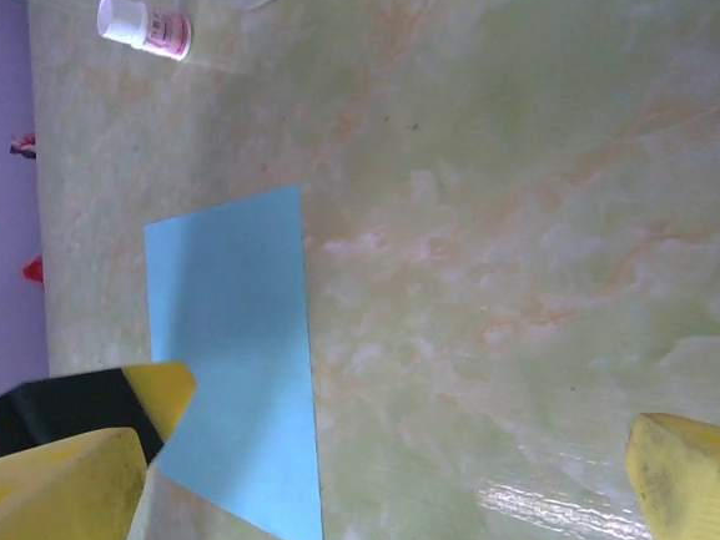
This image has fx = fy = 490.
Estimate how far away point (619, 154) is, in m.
0.15
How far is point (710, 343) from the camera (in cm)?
13.4
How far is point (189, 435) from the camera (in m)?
0.35
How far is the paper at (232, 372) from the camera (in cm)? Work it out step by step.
Real span ≈ 19.7 cm
Opposite edges: (221, 205), (242, 518)
Span in pixels = sqrt((242 - 221)^2 + (518 - 205)^2) = 314 px
Depth = focal length * real span / span in pixels = 490 * 19.7 / 314 = 30.7 cm
